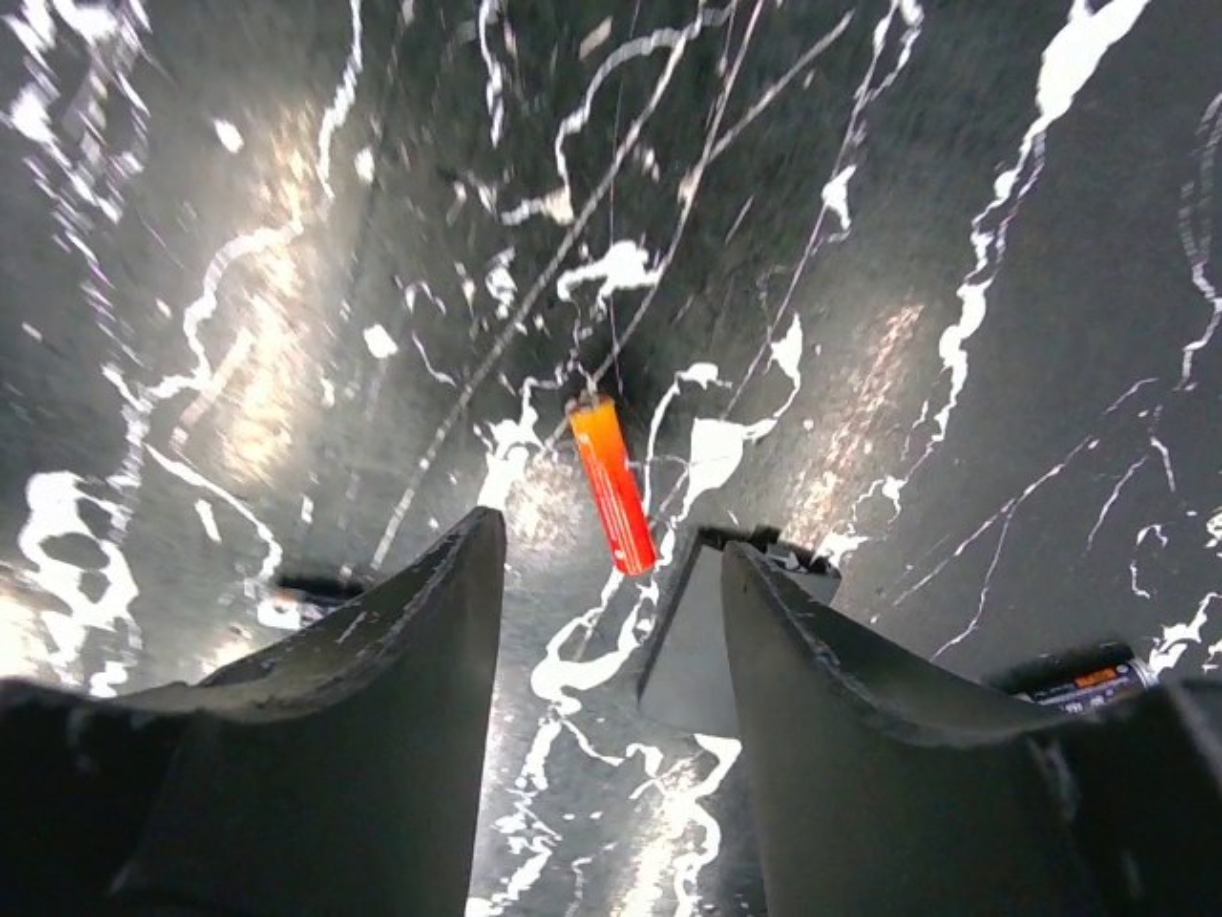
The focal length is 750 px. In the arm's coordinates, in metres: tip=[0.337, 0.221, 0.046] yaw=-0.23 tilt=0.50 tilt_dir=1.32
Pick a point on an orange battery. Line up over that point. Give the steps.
Orange battery: pixel (592, 415)
Spot straight below the gripper: (609, 511)
Error right in the image: about -0.003 m
Error up in the image: about 0.023 m
Image right, in the arm's axes = (cos(yaw), sin(yaw)) = (cos(-0.23), sin(-0.23)) = (0.974, -0.228)
Image up, in the arm's axes = (-sin(yaw), cos(yaw)) = (0.228, 0.974)
Move = error right * image right + error up * image up = -0.003 * (0.974, -0.228) + 0.023 * (0.228, 0.974) = (0.002, 0.023) m
Goal = tip + move = (0.337, 0.221) + (0.002, 0.023) = (0.339, 0.244) m
Length of the move = sqrt(0.002^2 + 0.023^2) = 0.023 m
Lined up before the move (within 0.02 m)? 0.023 >= 0.02, so no
